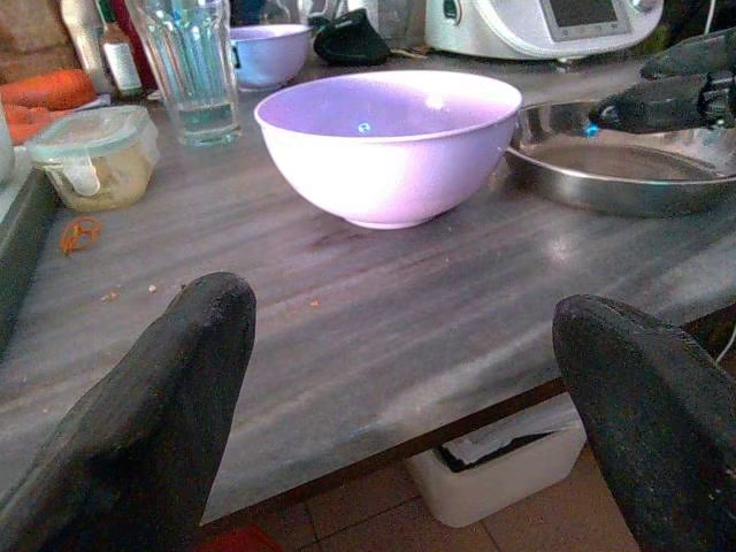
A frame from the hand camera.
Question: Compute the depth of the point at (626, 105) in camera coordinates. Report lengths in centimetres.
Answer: About 27.9 cm.

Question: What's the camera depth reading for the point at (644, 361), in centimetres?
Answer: About 7.1 cm.

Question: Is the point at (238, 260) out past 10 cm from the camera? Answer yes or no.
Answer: Yes.

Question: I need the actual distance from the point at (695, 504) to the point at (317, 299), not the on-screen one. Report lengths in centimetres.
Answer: About 16.3 cm.

